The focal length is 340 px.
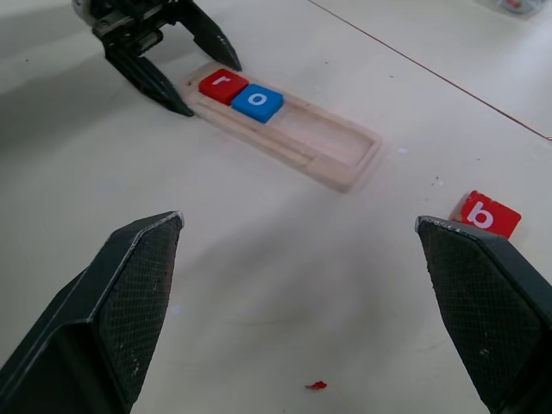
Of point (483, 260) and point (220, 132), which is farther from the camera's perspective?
point (220, 132)

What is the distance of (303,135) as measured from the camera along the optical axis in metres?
0.255

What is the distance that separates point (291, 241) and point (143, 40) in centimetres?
19.7

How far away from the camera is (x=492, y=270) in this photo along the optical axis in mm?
69

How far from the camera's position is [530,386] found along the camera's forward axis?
6.1 cm

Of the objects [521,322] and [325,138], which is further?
[325,138]

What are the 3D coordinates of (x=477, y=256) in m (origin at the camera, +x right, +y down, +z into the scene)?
(0.045, 0.011, 0.074)

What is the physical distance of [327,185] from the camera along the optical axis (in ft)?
0.751

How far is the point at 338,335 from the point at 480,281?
0.353ft

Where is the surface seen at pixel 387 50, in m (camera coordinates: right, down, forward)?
(0.110, -0.148, 0.320)

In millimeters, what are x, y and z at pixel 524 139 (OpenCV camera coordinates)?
(188, -50, 250)

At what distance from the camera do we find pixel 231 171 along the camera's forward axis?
237 millimetres

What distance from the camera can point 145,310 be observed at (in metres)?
0.074

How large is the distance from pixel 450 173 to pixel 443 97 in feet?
0.285

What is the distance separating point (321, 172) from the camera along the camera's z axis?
9.27 inches

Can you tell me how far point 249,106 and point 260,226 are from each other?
0.348 feet

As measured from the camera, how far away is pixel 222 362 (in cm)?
16.1

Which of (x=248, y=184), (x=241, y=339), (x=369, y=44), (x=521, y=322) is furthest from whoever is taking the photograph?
(x=369, y=44)

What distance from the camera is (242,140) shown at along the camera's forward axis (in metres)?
0.253

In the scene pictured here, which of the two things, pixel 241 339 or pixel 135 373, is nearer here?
pixel 135 373

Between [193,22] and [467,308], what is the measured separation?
0.962ft

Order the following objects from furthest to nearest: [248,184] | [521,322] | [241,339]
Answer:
[248,184], [241,339], [521,322]

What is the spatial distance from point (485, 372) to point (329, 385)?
0.330 feet
